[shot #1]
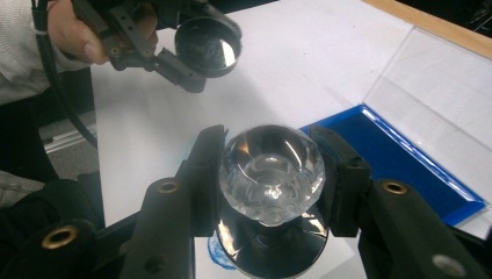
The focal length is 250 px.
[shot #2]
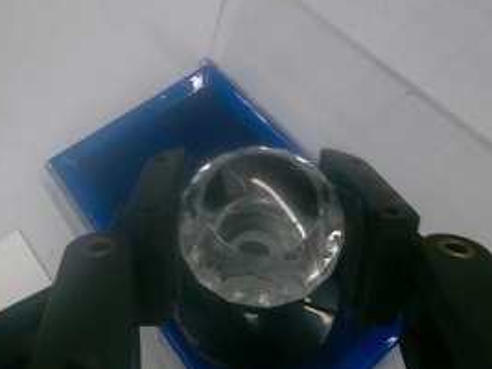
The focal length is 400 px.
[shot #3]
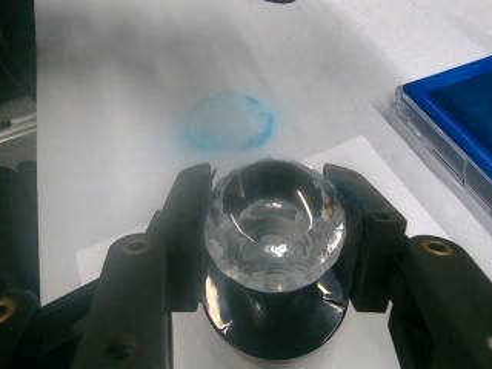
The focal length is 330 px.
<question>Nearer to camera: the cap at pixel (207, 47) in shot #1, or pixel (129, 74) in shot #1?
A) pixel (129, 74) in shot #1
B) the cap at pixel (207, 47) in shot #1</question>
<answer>B)</answer>
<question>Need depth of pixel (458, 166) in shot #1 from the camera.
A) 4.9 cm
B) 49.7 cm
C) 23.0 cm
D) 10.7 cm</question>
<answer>C)</answer>
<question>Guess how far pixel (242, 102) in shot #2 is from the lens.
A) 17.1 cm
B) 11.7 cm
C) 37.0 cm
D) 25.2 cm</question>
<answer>A)</answer>
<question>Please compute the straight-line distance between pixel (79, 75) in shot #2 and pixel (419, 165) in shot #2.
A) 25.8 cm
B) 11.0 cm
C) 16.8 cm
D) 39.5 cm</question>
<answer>C)</answer>
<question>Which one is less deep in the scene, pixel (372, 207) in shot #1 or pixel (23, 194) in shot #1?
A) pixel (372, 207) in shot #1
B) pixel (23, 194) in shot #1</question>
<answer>A)</answer>
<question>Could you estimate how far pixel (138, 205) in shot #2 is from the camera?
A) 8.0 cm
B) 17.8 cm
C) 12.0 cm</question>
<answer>A)</answer>
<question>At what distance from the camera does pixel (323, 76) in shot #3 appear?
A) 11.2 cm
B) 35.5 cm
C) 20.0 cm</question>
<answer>C)</answer>
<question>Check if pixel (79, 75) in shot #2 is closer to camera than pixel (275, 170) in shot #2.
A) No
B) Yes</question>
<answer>A)</answer>
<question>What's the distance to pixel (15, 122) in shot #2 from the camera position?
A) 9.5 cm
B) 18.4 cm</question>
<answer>B)</answer>
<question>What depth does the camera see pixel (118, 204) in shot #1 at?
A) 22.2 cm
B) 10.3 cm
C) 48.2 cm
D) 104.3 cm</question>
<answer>A)</answer>
